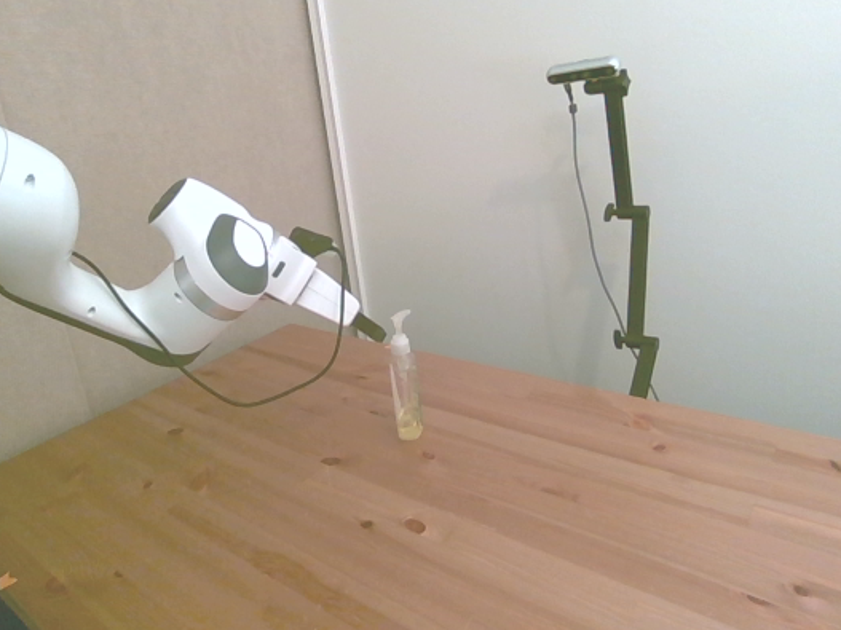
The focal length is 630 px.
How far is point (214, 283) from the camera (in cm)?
65.3
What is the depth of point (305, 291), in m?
0.760
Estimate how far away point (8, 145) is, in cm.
48.9
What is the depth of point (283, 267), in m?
0.762
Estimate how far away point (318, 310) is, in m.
0.760
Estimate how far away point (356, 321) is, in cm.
84.2
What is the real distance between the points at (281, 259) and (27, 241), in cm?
31.5
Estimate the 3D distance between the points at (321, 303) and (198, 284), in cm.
16.0
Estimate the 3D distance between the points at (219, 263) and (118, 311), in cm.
11.6
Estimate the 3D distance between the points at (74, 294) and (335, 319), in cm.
29.6
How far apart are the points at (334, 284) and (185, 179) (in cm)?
21.2
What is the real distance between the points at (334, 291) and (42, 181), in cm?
35.7
